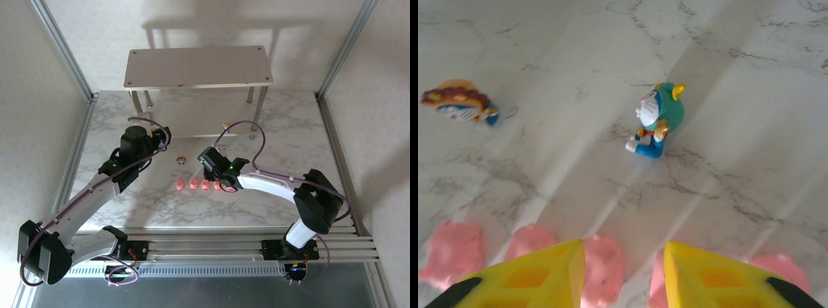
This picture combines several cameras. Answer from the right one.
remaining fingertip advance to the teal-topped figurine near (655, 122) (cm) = 7.4
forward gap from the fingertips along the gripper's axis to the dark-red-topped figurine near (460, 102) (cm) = 8.9
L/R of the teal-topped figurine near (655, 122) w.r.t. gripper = right
